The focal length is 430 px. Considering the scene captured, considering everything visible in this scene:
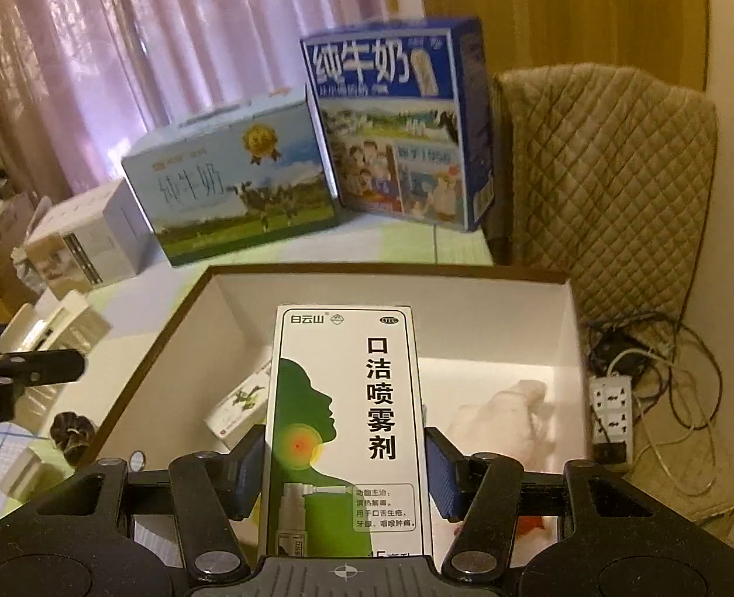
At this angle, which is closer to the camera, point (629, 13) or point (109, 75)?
point (629, 13)

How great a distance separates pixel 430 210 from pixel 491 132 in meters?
0.143

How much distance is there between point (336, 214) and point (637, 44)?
0.576 meters

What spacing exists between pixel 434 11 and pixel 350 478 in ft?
2.047

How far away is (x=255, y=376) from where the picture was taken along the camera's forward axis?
0.421m

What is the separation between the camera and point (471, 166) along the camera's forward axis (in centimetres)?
52.9

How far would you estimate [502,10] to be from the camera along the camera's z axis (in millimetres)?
513

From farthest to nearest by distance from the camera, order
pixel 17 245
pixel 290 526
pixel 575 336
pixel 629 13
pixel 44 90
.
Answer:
pixel 44 90, pixel 17 245, pixel 629 13, pixel 575 336, pixel 290 526

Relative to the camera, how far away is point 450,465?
104mm

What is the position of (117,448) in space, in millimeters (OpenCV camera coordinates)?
(-201, 119, 297)

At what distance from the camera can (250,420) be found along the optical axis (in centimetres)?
38.9

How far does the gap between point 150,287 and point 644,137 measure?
82.9 centimetres

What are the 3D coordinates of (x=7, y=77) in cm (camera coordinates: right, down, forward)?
(-146.1, -96.9, 118.1)

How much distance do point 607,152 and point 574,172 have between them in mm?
70

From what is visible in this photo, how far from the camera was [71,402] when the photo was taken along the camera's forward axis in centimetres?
47.3

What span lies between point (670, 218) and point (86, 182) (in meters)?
1.982

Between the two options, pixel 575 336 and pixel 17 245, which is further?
pixel 17 245

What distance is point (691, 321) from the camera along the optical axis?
72.6 centimetres

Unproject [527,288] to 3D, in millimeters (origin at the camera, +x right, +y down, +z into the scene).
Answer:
(132, -10, 346)

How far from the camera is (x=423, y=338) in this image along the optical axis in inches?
16.41

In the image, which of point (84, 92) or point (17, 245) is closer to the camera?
point (17, 245)

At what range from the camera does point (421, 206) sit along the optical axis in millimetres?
603

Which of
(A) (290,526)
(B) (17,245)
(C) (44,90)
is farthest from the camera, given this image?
(C) (44,90)
